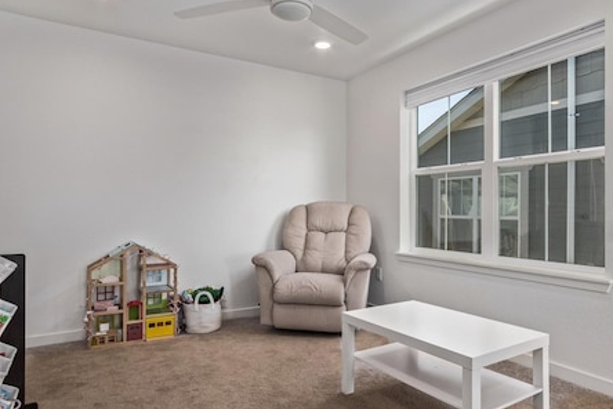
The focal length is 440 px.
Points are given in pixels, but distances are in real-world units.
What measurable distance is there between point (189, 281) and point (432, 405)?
2.55 meters

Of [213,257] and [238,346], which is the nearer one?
[238,346]

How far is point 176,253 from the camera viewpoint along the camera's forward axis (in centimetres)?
410

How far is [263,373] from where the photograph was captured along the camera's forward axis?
287cm

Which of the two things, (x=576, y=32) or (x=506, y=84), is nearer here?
(x=576, y=32)

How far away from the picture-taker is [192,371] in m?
2.98

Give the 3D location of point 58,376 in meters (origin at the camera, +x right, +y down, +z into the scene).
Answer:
(-1.54, 1.08, 2.95)

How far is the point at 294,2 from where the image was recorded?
2.23m

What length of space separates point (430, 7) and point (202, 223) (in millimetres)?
2715

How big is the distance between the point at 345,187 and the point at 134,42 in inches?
98.1

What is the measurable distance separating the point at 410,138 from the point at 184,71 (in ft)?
7.24

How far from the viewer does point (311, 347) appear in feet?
11.0

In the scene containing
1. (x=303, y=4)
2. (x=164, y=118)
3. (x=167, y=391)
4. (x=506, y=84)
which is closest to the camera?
(x=303, y=4)

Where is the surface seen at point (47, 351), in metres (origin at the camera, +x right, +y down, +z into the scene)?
(-1.89, 1.08, 3.47)

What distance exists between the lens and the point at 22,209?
3602 millimetres

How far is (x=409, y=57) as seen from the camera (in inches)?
155

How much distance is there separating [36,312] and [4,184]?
1.01m

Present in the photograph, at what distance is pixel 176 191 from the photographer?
4121 mm

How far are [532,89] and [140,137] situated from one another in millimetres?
3228

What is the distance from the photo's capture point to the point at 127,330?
364 centimetres

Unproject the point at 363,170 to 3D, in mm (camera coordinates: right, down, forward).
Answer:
(626, -364, 4638)

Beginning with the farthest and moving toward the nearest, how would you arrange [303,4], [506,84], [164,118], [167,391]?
[164,118]
[506,84]
[167,391]
[303,4]

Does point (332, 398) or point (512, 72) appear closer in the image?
point (332, 398)
